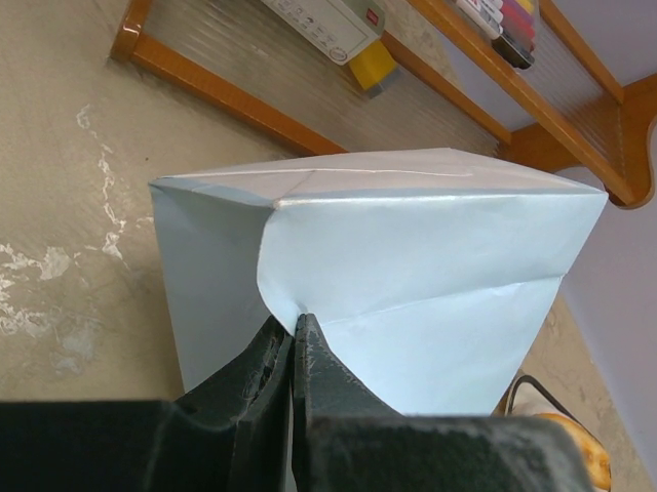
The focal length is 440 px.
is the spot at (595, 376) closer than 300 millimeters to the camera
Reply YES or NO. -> NO
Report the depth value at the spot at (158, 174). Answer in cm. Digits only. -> 30.8
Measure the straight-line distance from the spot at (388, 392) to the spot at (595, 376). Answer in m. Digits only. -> 0.629
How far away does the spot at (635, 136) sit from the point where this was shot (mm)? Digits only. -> 484
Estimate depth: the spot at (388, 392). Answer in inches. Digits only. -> 8.4
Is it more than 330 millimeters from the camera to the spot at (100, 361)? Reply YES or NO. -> NO
